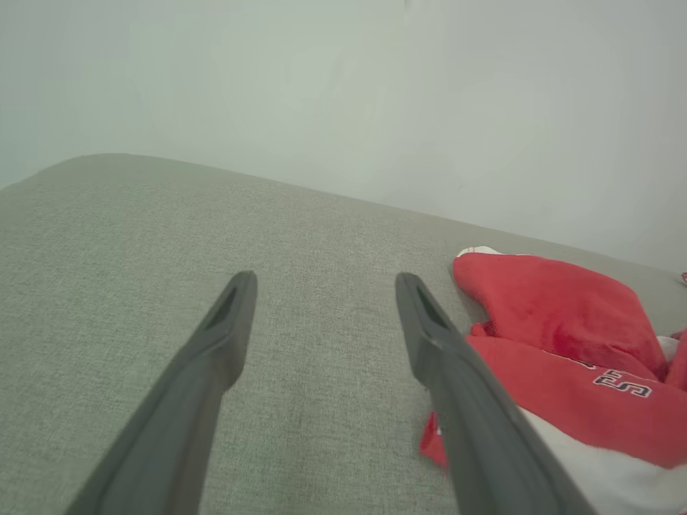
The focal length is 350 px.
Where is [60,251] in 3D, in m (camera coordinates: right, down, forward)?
(-0.219, -0.005, 0.247)

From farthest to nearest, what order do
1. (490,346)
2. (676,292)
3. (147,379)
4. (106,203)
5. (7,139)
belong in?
(7,139) > (676,292) > (106,203) > (490,346) > (147,379)

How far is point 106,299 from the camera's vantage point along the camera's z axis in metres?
0.218

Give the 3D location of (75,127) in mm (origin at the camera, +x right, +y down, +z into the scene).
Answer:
(-479, -235, 579)

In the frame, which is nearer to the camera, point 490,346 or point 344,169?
point 490,346

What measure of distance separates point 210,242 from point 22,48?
57.2cm

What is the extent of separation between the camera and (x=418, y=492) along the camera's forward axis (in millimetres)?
174

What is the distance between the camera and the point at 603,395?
0.201 meters

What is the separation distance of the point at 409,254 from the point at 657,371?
0.205 meters

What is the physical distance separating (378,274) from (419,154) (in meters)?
0.397

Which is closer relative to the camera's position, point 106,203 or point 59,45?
point 106,203

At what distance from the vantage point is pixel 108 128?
1.916 ft

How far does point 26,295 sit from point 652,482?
373 millimetres

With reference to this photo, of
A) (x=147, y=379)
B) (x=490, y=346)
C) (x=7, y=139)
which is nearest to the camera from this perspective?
(x=147, y=379)

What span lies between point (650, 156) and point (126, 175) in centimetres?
85.3

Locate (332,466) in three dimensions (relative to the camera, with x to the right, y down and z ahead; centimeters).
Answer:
(-0.6, 10.8, 17.4)

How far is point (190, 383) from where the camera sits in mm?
69

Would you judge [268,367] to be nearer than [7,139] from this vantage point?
Yes

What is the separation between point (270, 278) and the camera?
10.65 inches

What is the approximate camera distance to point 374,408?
20.4 centimetres

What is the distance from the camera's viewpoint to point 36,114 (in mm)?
564

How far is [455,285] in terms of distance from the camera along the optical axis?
12.90 inches

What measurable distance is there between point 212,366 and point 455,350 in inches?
2.21
